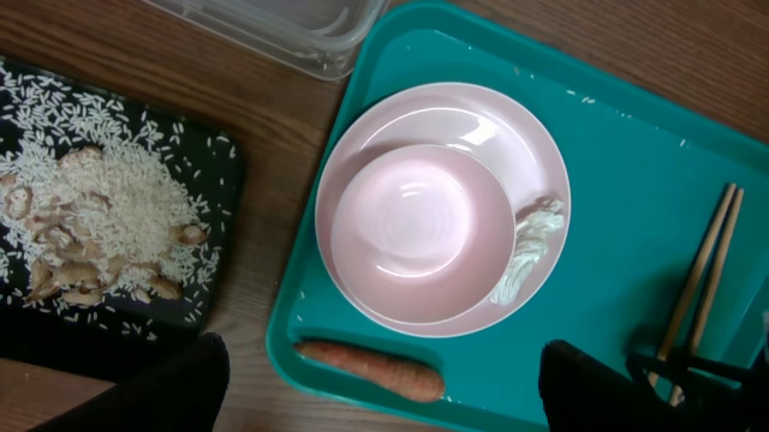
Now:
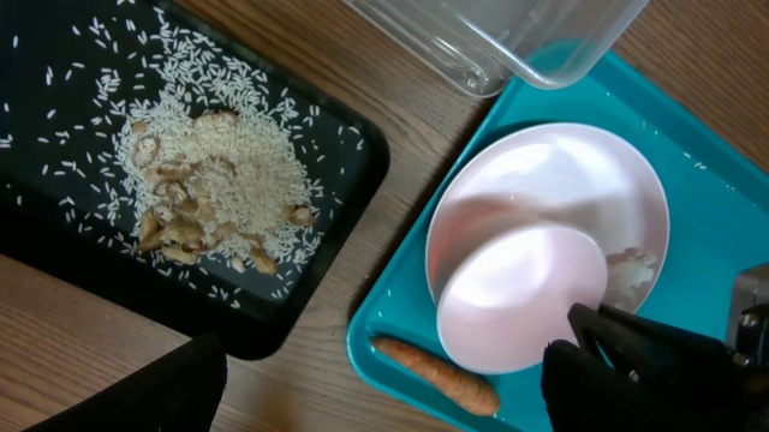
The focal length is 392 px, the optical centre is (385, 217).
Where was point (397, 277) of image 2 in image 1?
[305, 278]
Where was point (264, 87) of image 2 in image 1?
[123, 115]
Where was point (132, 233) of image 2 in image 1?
[28, 286]
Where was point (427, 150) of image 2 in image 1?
[303, 144]
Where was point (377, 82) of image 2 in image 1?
[234, 87]
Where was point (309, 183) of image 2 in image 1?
[192, 200]
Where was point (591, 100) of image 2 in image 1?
[455, 58]
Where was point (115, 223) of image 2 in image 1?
[10, 280]
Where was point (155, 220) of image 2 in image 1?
[45, 268]
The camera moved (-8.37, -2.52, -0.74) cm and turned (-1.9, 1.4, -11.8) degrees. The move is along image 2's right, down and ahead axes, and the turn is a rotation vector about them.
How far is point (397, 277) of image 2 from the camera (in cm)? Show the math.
Same point in image 1: (305, 278)
Lens distortion: small
Corrected for the turn = (305, 278) rotated by (1.9, -1.4, 11.8) degrees = (286, 247)
Shift in x = 286 - 397 = -111 px
Pixels from centre = 286 - 385 = -99 px
Depth = (focal length × move right - pixels from centre × move ahead) / shift = (392 × (-8.37) - (-99) × (-0.74)) / (-111) = (-3281.04 - 73.26) / (-111) = -3354.3 / (-111) = 30.2 cm
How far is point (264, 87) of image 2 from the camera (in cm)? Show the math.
Same point in image 1: (123, 115)
Lens distortion: small
Corrected for the turn = (123, 115) rotated by (1.9, -1.4, 11.8) degrees = (135, 45)
Shift in x = 135 - 264 = -129 px
Pixels from centre = 135 - 385 = -250 px
Depth = (focal length × move right - pixels from centre × move ahead) / shift = (392 × (-8.37) - (-250) × (-0.74)) / (-129) = (-3281.04 - 185) / (-129) = -3466.04 / (-129) = 26.9 cm
